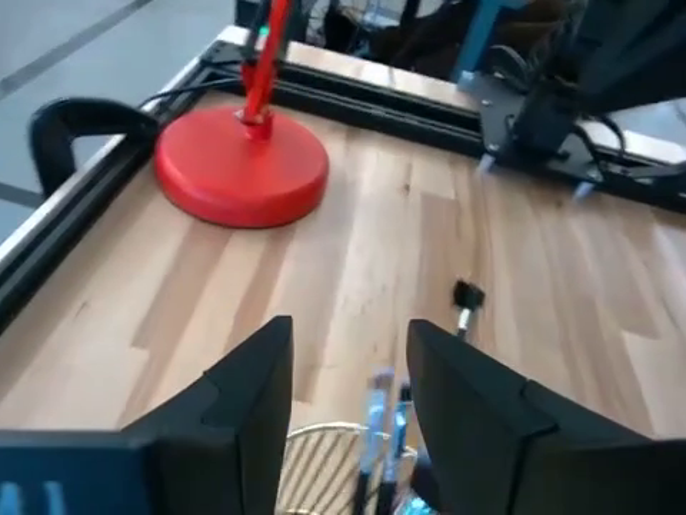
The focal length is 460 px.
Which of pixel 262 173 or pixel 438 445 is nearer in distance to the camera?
pixel 438 445

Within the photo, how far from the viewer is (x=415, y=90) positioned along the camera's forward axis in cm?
57.8

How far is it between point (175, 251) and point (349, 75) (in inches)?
14.05

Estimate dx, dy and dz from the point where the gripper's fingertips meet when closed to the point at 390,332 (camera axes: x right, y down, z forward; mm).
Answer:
(28, 31, 209)

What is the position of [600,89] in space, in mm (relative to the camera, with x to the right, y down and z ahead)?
(91, -60, 169)

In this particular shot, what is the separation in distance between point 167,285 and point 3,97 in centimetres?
221.6

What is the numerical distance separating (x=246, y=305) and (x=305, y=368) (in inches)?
2.36

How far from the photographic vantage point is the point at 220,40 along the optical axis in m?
0.550

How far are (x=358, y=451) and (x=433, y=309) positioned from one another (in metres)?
0.126

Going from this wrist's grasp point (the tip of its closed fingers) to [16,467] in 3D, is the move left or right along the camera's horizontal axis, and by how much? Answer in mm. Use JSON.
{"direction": "left", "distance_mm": 29}

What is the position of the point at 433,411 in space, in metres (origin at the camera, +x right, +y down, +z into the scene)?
(0.018, 0.030, 0.091)

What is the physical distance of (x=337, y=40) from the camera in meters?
2.132

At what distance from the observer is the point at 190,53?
8.293 feet

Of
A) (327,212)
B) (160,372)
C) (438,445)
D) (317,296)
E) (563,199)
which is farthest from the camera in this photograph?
(563,199)

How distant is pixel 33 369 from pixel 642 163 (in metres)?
0.605

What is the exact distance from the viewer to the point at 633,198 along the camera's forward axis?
0.516 metres

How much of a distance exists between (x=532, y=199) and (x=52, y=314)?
0.432 meters

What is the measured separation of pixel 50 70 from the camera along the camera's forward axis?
6.996ft

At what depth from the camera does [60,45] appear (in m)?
2.327

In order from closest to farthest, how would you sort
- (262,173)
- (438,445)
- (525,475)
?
1. (525,475)
2. (438,445)
3. (262,173)

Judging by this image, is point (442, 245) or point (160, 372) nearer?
point (160, 372)

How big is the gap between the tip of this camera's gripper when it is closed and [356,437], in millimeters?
172

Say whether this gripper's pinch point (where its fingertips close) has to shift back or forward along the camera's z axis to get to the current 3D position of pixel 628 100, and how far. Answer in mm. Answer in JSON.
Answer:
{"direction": "forward", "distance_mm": 64}

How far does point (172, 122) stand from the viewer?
39.5 cm

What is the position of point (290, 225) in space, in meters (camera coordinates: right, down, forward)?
(-0.043, -0.026, 0.373)

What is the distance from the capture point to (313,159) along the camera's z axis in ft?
1.308

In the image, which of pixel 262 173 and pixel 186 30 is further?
pixel 186 30
